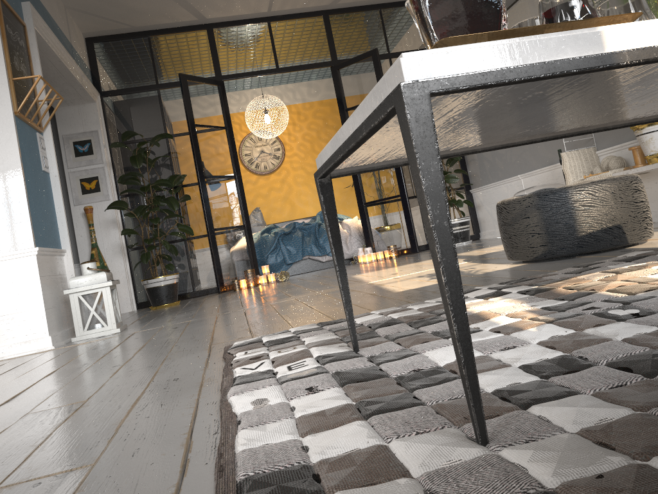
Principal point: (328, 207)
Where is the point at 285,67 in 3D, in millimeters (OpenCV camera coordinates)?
(-500, -1614, 6548)

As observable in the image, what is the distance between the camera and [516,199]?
284cm

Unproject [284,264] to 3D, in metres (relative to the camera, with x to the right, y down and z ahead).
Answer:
(-0.53, 0.67, 6.75)

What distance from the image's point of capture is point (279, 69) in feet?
21.4

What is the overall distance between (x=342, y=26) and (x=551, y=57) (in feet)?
20.6

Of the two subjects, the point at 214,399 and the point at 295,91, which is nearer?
the point at 214,399

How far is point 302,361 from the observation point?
4.46 ft

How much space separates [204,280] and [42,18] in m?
3.02

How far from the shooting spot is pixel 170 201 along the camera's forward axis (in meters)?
5.75

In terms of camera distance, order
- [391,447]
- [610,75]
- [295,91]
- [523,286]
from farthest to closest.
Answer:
[295,91]
[523,286]
[610,75]
[391,447]

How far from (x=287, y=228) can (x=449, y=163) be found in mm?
2113

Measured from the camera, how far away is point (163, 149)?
6233 mm

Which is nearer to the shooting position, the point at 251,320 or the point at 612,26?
the point at 612,26

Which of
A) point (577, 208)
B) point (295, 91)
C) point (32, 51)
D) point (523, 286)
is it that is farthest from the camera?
point (295, 91)

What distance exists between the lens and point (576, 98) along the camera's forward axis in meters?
1.00

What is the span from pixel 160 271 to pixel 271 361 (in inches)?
195

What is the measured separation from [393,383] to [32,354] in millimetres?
2845

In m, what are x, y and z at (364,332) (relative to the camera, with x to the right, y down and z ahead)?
(0.10, 0.35, 1.61)

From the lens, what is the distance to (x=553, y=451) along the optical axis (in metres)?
0.63

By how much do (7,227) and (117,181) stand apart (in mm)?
2879

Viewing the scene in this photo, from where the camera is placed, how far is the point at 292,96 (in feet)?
30.4

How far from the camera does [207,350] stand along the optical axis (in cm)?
202

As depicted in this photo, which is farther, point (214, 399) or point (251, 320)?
point (251, 320)
